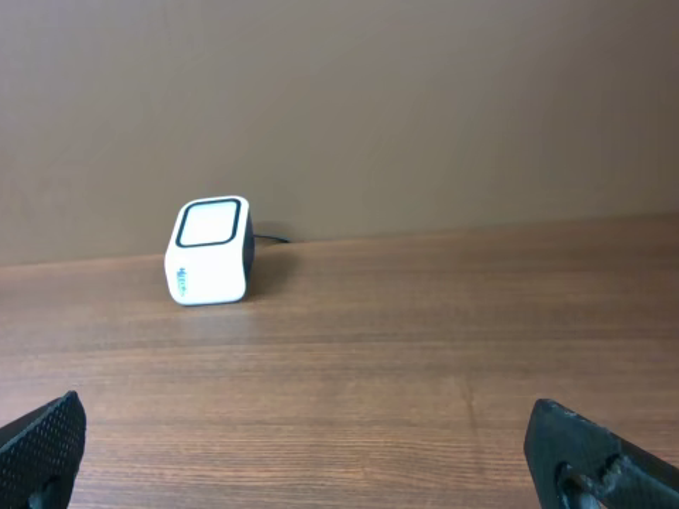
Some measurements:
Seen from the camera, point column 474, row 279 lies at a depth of 19.9 inches.
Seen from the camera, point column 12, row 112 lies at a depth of 22.6 inches.
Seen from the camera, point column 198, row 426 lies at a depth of 13.7 inches.
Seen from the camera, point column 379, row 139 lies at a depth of 22.8 inches.
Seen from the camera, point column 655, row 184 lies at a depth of 23.4 inches.
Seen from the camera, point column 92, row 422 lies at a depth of 14.2 inches.
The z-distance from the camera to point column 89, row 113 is 22.6 inches.
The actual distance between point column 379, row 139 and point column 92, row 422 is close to 17.2 inches.
